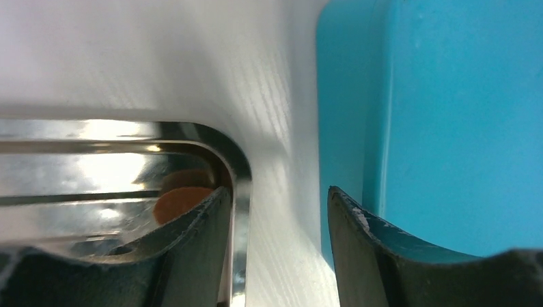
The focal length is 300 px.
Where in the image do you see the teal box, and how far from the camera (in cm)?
(466, 113), 14.3 cm

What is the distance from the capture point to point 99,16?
0.428 feet

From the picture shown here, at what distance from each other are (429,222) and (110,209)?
166mm

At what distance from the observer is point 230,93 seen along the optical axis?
6.13 inches

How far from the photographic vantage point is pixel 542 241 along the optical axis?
0.570 ft

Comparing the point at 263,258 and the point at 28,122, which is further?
the point at 263,258

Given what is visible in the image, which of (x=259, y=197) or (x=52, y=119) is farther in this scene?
(x=259, y=197)

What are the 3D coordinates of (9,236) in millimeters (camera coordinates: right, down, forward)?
(-126, 40, 145)

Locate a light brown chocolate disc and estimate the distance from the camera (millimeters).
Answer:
[177,199], 155 millimeters

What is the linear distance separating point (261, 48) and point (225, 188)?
0.074 meters

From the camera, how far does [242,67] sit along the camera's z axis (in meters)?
0.153

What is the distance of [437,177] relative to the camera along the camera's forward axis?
0.480 feet

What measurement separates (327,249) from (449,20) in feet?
0.475

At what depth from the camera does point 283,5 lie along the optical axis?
15.0cm

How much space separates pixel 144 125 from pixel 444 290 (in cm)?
13.5

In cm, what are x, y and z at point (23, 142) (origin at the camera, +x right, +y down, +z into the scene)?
(-11.1, -0.5, 13.5)

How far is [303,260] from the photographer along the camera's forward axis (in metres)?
0.202

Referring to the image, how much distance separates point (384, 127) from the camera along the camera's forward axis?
0.128m

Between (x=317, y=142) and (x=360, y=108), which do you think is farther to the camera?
(x=317, y=142)
